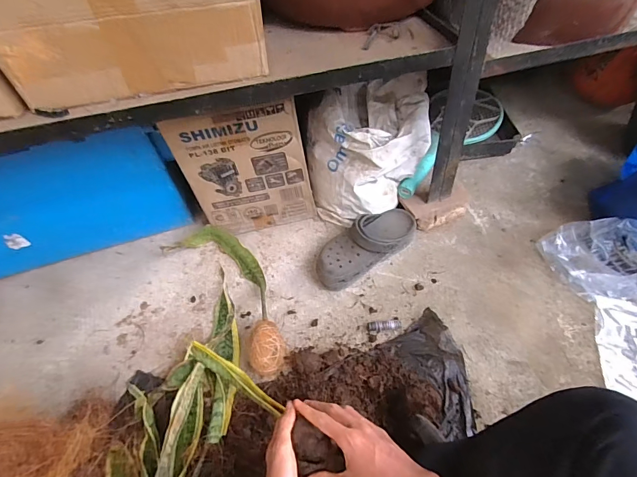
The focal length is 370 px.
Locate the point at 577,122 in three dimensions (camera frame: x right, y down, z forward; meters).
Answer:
(0.713, -0.319, 0.974)

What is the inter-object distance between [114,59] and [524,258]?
783 millimetres

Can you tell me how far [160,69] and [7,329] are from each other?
2.183ft

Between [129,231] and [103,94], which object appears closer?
[103,94]

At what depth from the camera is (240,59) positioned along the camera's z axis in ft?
1.677

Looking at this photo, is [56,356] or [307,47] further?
[56,356]

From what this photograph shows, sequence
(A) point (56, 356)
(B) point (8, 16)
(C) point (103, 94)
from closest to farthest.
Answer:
(B) point (8, 16) → (C) point (103, 94) → (A) point (56, 356)

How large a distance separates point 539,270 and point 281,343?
53.7 centimetres

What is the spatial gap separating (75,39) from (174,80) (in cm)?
11.1

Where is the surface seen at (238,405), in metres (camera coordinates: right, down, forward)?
(-0.134, 0.281, 0.634)

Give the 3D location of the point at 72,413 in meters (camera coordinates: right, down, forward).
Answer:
(-0.387, 0.278, 0.614)

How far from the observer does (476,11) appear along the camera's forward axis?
19.95 inches

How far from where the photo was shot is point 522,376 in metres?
0.614

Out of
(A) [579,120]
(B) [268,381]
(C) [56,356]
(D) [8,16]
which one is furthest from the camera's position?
(A) [579,120]

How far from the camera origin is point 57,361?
74.3 centimetres

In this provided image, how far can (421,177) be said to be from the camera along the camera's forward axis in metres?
0.817

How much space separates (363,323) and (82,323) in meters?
0.571

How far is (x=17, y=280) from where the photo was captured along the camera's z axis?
86.7cm

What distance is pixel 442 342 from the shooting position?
2.059ft

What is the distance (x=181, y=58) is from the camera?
19.50 inches

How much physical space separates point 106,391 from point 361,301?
491mm

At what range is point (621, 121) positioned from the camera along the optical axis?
0.892m

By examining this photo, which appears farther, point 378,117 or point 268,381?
point 378,117
